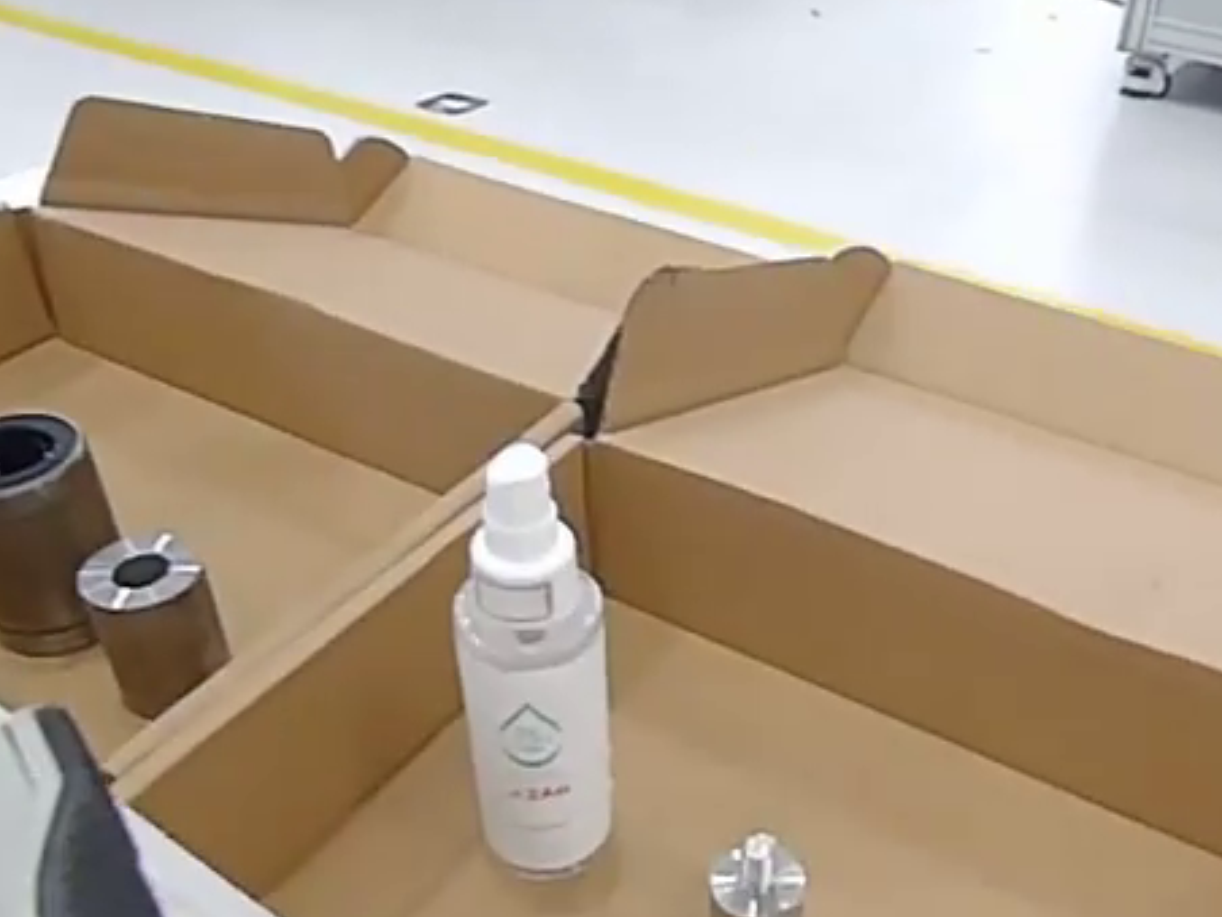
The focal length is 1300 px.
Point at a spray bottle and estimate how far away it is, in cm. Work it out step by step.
Location: (533, 704)
Edges: (458, 667), (606, 655)
Size in pixels = sqrt((606 - 458)**2 + (667 - 655)**2) = 148 px
True size ~ 3.9 cm
Distance from the camera = focal length * true size / size in pixels = 1300 * 3.9 / 148 = 34.3 cm
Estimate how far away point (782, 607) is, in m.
0.450
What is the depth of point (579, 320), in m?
0.635
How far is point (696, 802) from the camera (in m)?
0.418
